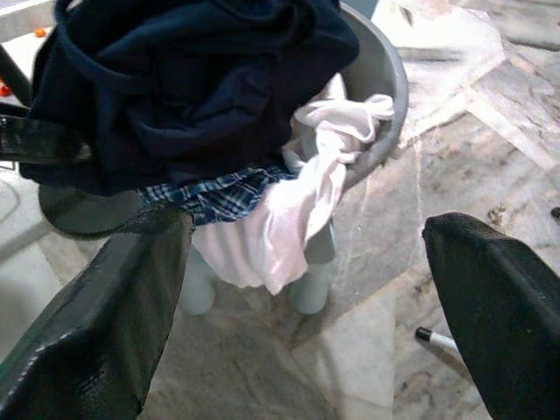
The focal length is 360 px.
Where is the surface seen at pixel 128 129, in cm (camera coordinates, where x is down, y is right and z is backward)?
(-5.7, -10.9, -26.1)

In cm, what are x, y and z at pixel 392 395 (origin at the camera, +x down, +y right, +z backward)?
(39.5, 24.2, -75.2)

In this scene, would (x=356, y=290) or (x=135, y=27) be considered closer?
(x=135, y=27)

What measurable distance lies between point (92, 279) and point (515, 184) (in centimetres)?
121.2

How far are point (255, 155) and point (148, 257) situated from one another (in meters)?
0.23

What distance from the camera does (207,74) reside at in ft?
0.86

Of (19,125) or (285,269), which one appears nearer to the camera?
(19,125)

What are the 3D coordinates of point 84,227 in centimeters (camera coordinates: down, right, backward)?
(5.0, -47.1, -87.3)

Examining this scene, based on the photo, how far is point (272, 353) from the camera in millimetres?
779

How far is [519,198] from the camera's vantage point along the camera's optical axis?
100.9cm

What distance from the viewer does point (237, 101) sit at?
266 millimetres

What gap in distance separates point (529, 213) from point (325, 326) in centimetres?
66.6

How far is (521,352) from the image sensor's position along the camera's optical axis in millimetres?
63

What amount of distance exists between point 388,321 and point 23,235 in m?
0.90

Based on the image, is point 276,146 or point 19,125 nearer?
point 19,125

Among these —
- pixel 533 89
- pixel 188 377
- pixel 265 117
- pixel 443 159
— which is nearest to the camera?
pixel 265 117

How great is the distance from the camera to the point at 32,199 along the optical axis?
926 millimetres

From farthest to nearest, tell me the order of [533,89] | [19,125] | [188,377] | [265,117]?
[533,89] > [188,377] > [265,117] > [19,125]

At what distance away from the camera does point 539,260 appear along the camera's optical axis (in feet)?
0.22

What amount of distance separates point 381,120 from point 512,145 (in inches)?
39.34

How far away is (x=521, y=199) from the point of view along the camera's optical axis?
100.8 cm

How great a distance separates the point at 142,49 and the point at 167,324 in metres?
0.21

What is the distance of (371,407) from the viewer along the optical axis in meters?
0.74
